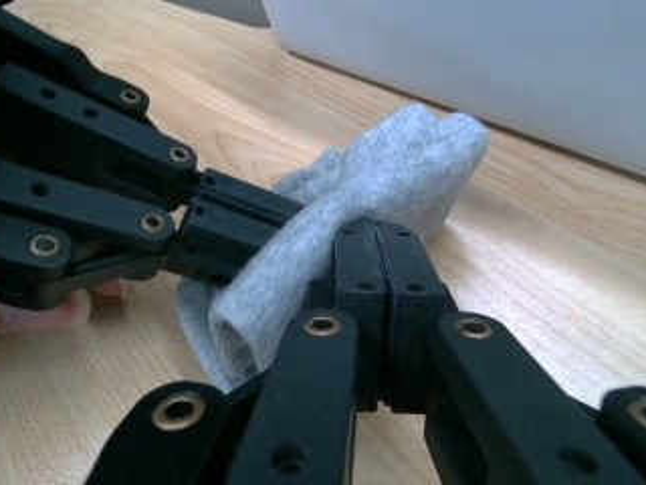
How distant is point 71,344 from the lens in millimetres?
154

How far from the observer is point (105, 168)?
0.398 feet

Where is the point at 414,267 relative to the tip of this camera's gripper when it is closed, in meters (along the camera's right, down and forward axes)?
(0.005, -0.002, -0.032)

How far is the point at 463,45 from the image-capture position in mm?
157

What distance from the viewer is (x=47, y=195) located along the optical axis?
9.4cm

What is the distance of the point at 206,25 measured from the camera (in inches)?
11.19

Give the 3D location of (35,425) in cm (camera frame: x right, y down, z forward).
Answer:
(-8.9, 5.7, 13.8)

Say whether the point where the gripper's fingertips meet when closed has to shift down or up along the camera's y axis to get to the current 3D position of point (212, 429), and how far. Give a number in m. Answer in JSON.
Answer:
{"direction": "down", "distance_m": 0.016}

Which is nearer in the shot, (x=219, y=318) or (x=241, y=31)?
(x=219, y=318)

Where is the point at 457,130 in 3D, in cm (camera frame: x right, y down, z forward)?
(3.1, -2.6, 10.0)

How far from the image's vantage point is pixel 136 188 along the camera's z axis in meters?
0.123

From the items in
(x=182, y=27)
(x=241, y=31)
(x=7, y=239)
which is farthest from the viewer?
(x=182, y=27)

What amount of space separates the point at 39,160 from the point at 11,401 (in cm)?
8.2

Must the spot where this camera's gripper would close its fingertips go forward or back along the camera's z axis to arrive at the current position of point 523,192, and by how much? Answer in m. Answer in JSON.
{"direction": "forward", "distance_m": 0.042}

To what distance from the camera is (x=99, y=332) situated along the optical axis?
0.154 metres

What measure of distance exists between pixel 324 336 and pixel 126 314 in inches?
4.52

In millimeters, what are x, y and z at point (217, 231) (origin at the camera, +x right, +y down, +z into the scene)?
(-23, -2, 99)

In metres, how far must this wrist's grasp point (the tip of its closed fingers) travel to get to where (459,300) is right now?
0.039

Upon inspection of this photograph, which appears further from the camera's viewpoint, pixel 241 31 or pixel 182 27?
pixel 182 27

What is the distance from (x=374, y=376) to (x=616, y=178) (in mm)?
127

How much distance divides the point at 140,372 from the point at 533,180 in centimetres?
15.0

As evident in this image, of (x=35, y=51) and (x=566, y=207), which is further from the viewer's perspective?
(x=566, y=207)

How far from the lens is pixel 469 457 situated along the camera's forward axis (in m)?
0.061

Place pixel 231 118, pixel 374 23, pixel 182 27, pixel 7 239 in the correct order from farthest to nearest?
pixel 182 27 > pixel 231 118 > pixel 374 23 > pixel 7 239

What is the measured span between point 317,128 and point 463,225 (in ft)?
0.273

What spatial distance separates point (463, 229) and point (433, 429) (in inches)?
3.56

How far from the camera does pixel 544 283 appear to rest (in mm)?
132
